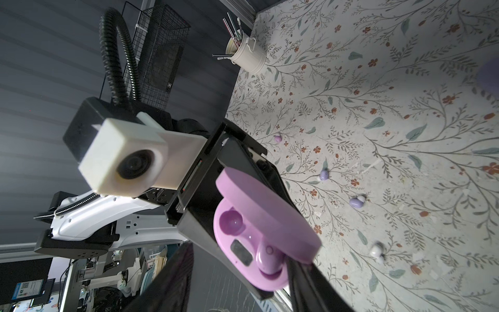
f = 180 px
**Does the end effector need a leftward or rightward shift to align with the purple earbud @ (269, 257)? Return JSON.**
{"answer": "right"}

